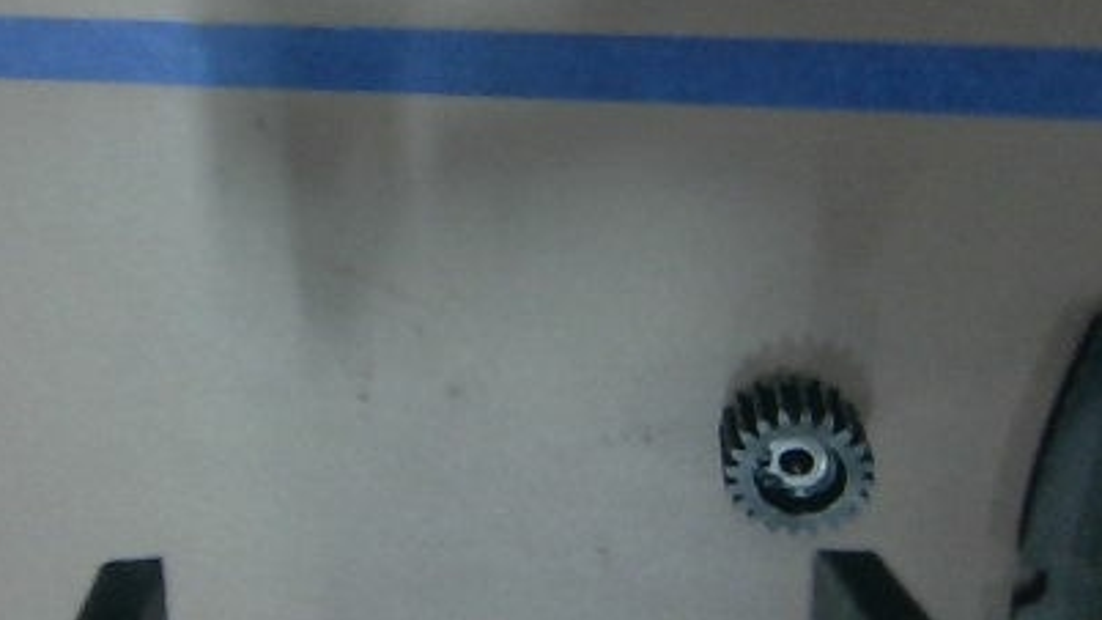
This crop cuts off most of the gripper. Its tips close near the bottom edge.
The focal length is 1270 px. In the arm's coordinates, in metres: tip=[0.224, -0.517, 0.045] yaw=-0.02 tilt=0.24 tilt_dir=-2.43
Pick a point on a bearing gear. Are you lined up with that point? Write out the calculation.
Bearing gear: at (796, 454)
Where the gripper would land: (513, 433)
Gap right in the picture ≈ 0.042 m
Gap up in the picture ≈ 0.003 m
Picture right, in the arm's axes = (cos(yaw), sin(yaw)) = (cos(-0.02), sin(-0.02)) = (1.000, -0.020)
Picture up, in the arm's axes = (-sin(yaw), cos(yaw)) = (0.020, 1.000)
Move = gap right * picture right + gap up * picture up = 0.042 * (1.000, -0.020) + 0.003 * (0.020, 1.000) = (0.042, 0.002) m
Goal = tip + move = (0.224, -0.517) + (0.042, 0.002) = (0.266, -0.515) m
Length of the move = sqrt(0.042^2 + 0.002^2) = 0.042 m
Lined up (within 0.02 m)? 0.042 >= 0.02, so no
